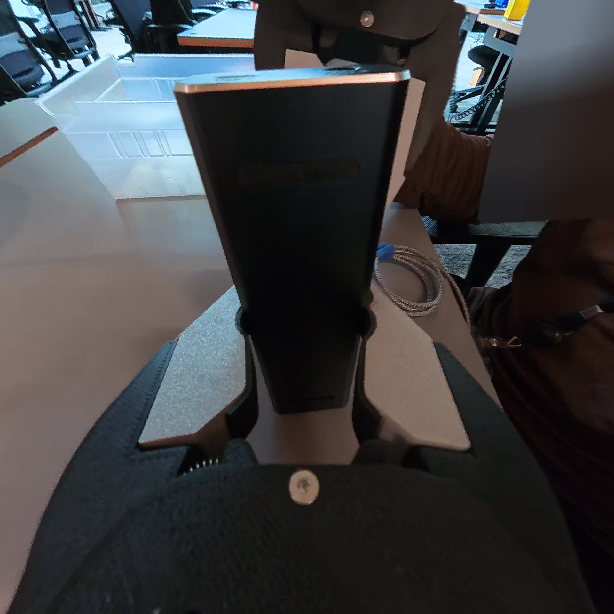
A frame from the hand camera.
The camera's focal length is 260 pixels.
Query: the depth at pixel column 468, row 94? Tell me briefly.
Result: 8.5 feet or so.
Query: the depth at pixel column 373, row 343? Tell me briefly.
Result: 0.3 feet or so.
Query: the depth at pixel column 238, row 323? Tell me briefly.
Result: 0.3 feet or so.
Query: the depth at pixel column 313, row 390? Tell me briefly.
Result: 0.5 feet or so.
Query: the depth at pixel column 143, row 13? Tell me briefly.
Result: 4.9 feet or so.
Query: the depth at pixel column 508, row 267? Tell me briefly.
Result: 4.3 feet or so.
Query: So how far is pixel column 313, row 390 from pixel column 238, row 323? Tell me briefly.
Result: Best guess: 0.2 feet.
